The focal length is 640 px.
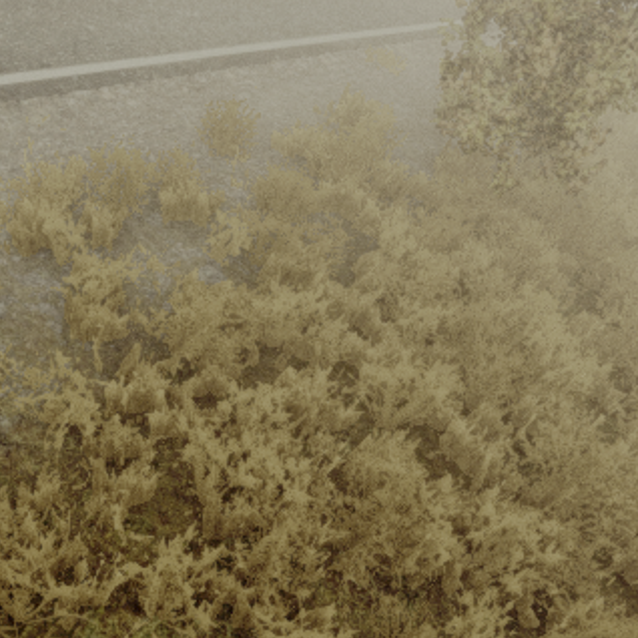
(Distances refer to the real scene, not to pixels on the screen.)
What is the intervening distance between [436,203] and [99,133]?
3779 mm

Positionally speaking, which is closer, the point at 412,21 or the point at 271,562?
the point at 271,562

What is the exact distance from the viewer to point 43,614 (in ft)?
10.2

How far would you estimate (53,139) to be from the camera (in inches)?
247

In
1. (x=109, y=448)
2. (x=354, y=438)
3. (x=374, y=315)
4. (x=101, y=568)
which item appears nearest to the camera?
(x=101, y=568)

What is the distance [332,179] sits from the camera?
6.61 metres

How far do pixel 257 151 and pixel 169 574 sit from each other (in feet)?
17.2

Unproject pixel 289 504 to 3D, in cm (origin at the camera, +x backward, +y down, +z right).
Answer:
(-393, 116, -20)

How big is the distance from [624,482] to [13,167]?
5665mm

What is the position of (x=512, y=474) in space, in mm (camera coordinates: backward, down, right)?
(-4675, 1100, 1299)

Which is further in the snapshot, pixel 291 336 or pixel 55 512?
pixel 291 336

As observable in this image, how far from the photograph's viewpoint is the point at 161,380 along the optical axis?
4195 millimetres

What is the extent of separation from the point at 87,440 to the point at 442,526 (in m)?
2.27

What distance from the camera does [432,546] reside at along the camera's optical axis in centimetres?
376

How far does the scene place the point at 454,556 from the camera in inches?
159

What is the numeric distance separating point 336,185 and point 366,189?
623mm

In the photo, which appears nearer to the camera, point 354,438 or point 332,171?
point 354,438

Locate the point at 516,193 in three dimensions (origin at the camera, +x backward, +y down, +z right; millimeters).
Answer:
(-7807, -1366, 2129)

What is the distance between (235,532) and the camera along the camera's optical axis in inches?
150

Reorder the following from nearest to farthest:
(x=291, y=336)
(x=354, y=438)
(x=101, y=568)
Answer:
(x=101, y=568)
(x=354, y=438)
(x=291, y=336)

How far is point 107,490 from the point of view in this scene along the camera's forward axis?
143 inches

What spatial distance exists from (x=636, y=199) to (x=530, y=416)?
3.56m

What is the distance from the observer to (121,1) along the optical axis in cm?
904
